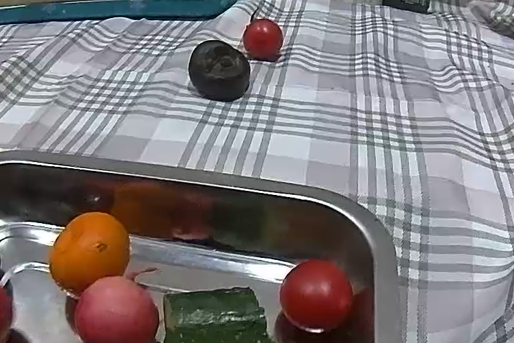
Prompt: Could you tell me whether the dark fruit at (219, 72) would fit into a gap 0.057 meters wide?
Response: yes

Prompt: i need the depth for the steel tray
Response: approx. 0.268 meters

